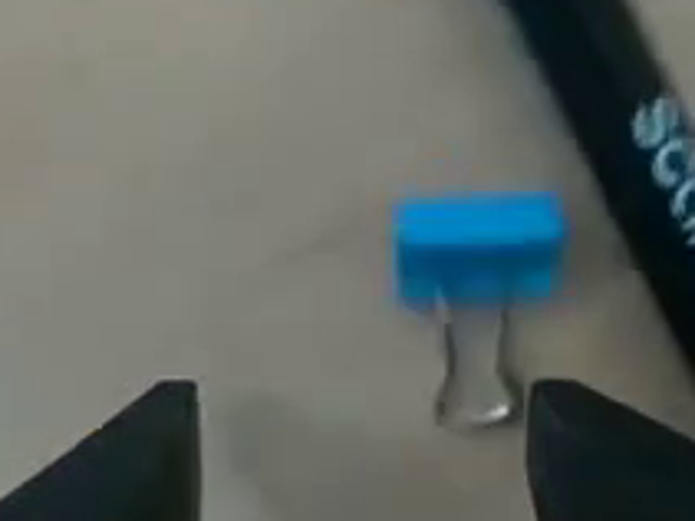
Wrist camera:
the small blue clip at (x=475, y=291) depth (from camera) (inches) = 4.3
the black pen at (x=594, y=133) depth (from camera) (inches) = 4.0
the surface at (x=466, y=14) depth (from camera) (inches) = 4.1
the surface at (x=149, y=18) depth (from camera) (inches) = 4.1
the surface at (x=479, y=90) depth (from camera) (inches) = 4.2
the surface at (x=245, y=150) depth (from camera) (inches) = 4.2
